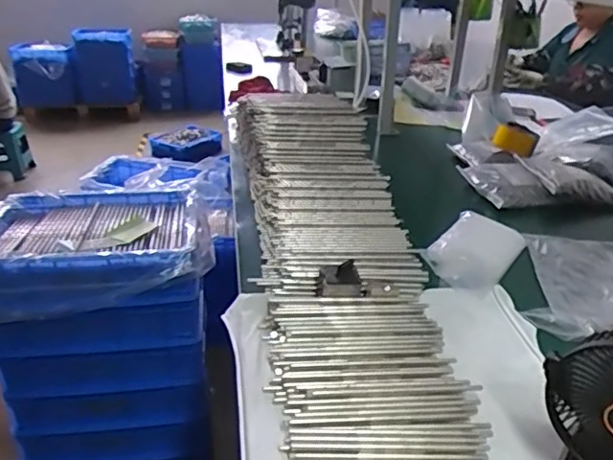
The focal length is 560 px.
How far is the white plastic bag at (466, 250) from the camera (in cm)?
100.1
